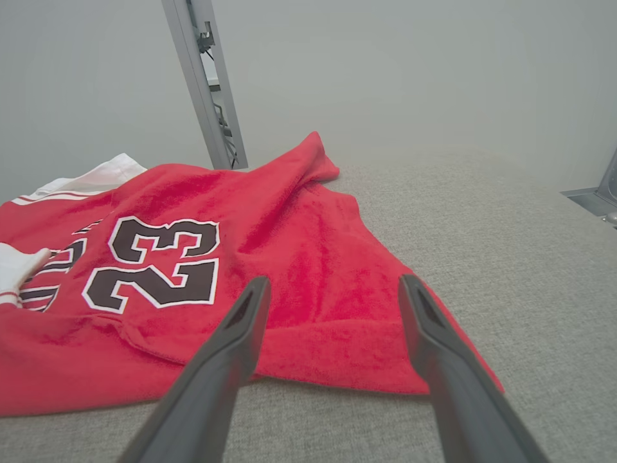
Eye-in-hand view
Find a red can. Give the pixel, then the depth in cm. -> Not in this picture
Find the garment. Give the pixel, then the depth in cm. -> (304, 257), 20.5 cm
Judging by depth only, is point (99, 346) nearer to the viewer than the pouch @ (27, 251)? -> Pouch not found
